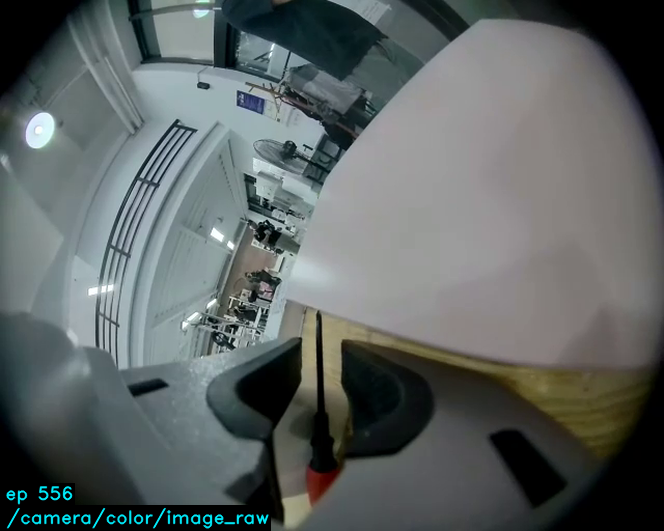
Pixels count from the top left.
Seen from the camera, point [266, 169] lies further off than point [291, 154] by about 0.95 m.
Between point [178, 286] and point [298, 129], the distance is 4.05 m.
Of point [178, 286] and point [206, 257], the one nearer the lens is point [178, 286].
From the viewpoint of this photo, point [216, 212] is 3.70 m away.
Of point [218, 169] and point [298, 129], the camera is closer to point [298, 129].
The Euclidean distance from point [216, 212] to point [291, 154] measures 3.33 m.
